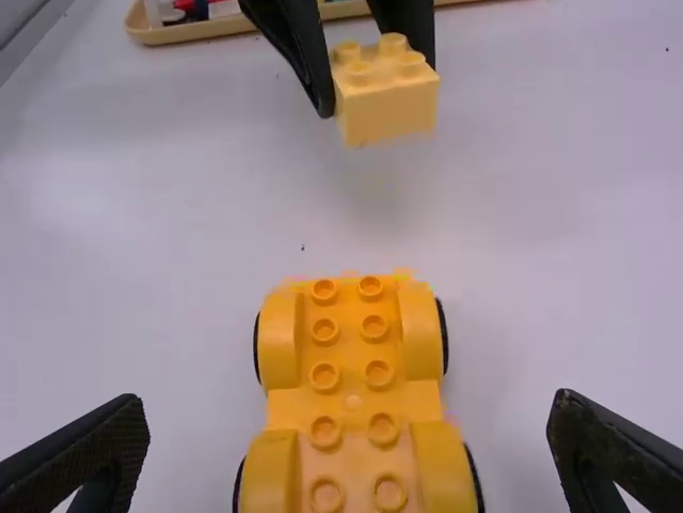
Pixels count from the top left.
Input: Say whether the arm needs to shift left or right to align with the block at (385, 80).
Options: right | left
Output: right
Input: How much farther forward along the gripper's pointing direction is the block at (385, 80) than the fingertips?
Options: 145 mm | 74 mm | 287 mm
Output: 74 mm
